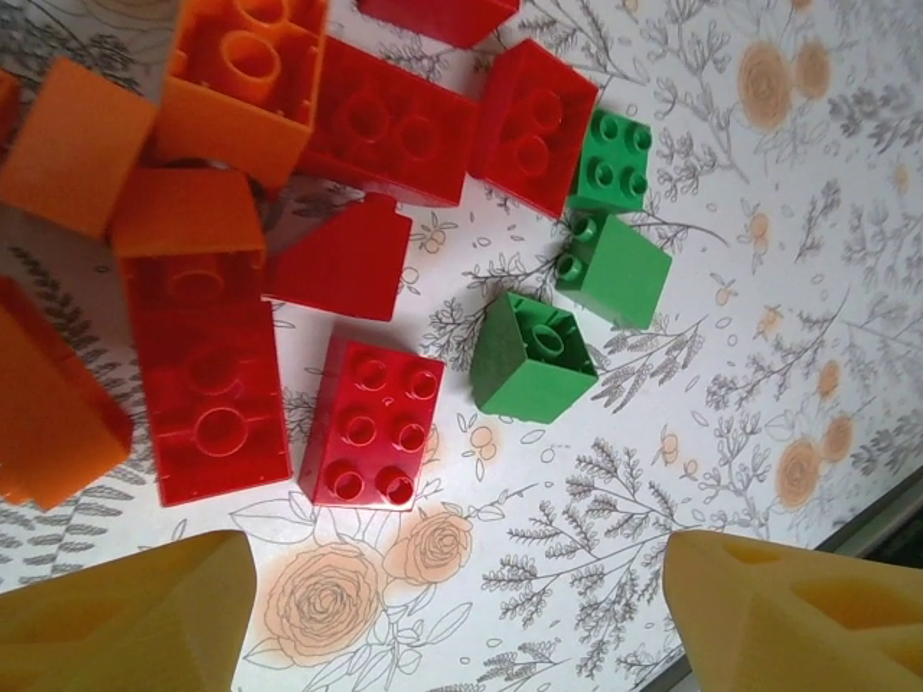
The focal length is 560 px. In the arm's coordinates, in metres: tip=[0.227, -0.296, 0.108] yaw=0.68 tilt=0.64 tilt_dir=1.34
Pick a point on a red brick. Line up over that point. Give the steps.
Red brick: pixel (371, 423)
Where the gripper would land: (341, 452)
Gap right in the image ~ 0.008 m
Gap up in the image ~ 0.009 m
Image right, in the arm's axes = (cos(yaw), sin(yaw)) = (cos(0.68), sin(0.68)) = (0.778, 0.629)
Image up, in the arm's axes = (-sin(yaw), cos(yaw)) = (-0.629, 0.778)
Move = gap right * image right + gap up * image up = 0.008 * (0.778, 0.629) + 0.009 * (-0.629, 0.778) = (0.001, 0.012) m
New position = tip + move = (0.227, -0.296) + (0.001, 0.012) = (0.228, -0.284) m
Distance to move = sqrt(0.001**2 + 0.012**2) = 0.012 m
Lined up already (within 0.02 m)? 0.012 < 0.02, so yes
